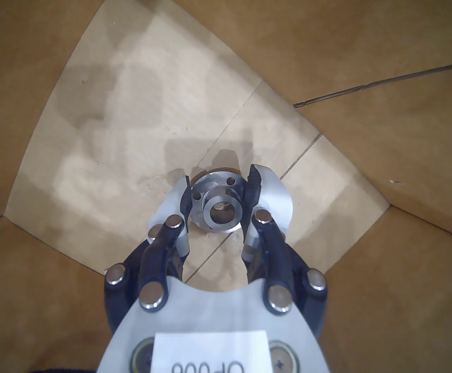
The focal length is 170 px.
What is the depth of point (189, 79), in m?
0.113
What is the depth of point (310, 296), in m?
0.060
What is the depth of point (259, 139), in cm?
12.7
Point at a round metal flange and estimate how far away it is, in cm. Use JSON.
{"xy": [217, 190], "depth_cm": 12.2}
